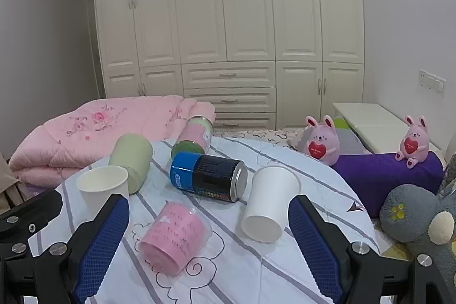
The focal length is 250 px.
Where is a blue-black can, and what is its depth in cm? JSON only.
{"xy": [219, 178], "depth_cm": 35.9}
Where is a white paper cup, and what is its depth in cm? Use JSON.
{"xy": [276, 185], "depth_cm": 30.4}
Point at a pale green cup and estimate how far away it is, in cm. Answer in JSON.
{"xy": [131, 154], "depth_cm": 42.0}
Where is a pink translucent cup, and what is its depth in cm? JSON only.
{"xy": [179, 233], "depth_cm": 25.2}
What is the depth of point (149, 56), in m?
2.096
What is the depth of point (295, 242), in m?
0.279
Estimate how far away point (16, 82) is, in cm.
208.5
